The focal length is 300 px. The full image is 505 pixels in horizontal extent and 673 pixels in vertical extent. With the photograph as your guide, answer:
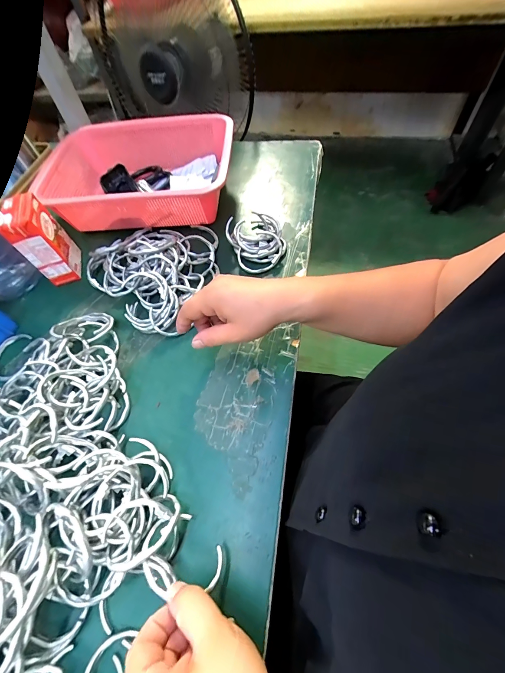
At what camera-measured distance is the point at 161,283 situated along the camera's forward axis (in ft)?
1.25

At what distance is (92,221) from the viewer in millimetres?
468

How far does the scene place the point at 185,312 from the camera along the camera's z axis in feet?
0.98

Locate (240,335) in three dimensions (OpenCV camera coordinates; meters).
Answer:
(-0.012, -0.001, 0.289)

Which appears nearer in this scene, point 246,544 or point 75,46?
point 246,544

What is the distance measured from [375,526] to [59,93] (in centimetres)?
70.9

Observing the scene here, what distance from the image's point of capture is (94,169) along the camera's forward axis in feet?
1.82

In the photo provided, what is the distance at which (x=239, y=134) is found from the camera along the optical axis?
0.70 meters

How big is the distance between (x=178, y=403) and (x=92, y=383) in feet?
0.32

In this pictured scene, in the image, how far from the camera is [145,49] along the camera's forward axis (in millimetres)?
565

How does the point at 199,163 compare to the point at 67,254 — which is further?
the point at 199,163

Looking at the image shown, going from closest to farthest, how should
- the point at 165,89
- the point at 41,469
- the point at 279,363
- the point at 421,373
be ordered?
the point at 421,373 < the point at 41,469 < the point at 279,363 < the point at 165,89

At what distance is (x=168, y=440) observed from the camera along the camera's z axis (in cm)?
31.5

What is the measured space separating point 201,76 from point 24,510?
2.582 feet

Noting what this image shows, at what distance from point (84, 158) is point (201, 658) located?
693mm

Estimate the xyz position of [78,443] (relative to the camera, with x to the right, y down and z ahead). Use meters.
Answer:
(-0.172, 0.106, 0.293)

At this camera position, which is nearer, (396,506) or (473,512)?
(473,512)

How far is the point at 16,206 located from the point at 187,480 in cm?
39.6

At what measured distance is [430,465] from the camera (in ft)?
0.50

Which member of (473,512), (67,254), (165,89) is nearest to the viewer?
(473,512)

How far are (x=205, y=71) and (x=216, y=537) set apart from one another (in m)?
0.81

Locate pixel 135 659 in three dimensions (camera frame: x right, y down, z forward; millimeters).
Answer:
(-73, 200, 183)

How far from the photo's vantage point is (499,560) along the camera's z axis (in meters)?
0.12
